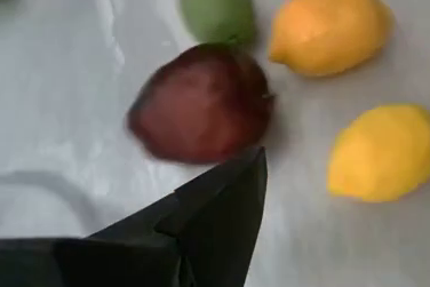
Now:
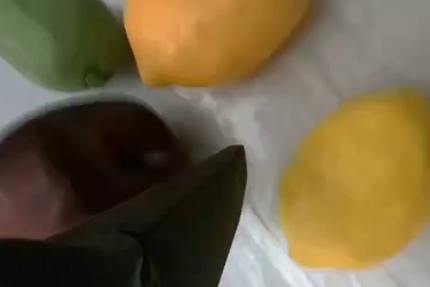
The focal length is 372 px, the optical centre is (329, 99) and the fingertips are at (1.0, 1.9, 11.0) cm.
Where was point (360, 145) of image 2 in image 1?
[399, 123]
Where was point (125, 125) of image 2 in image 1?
[256, 72]
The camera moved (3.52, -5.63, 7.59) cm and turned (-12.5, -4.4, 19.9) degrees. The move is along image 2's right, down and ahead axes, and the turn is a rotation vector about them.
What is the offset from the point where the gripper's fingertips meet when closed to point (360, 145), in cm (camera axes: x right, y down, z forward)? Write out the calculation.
Match in image 1: (399, 123)
Lens distortion: small
Without the rotation = (399, 123) rotated by (12.5, 4.4, -19.9) degrees = (420, 11)
Disparity in y = 11 - 145 = -134 px
Pixels from centre = 11 - 99 = -88 px
Depth = (focal length * move down - pixels from centre * move ahead) / disparity = (372 * (-5.63) - (-88) * 7.59) / (-134) = (-2094.36 - (-667.92)) / (-134) = -1426.44 / (-134) = 10.6 cm
Right of the camera = (x - centre x) * depth / focal length = (360 - 329) * 10.6 / 372 = 0.9 cm
Down from the camera = (y - centre y) * depth / focal length = (145 - 99) * 10.6 / 372 = 1.3 cm
From the fingertips = (right, down, depth) - fingertips = (0.9, 1.3, 10.6) - (1.0, 1.9, 11.0) = (-0.1, -0.6, -0.4) cm
Would the fingertips close on that exact spot? yes
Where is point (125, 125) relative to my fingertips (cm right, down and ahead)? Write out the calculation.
Match in image 1: (256, 72)
Lens distortion: small
Without the rotation = (256, 72) rotated by (12.5, 4.4, -19.9) degrees = (264, 13)
Disparity in x = 264 - 125 = 139 px
Pixels from centre = 264 - 329 = -65 px
Depth = (focal length * move right - pixels from centre * move ahead) / disparity = (372 * 3.52 - (-65) * 7.59) / 139 = (1309.44 - (-493.35)) / 139 = 1802.79 / 139 = 13.0 cm
Right of the camera = (x - centre x) * depth / focal length = (125 - 329) * 13.0 / 372 = -7.1 cm
Down from the camera = (y - centre y) * depth / focal length = (125 - 99) * 13.0 / 372 = 0.9 cm
From the fingertips = (right, down, depth) - fingertips = (-7.1, 0.9, 13.0) - (1.0, 1.9, 11.0) = (-8.1, -1.0, 2.0) cm
Would the fingertips close on that exact spot? no
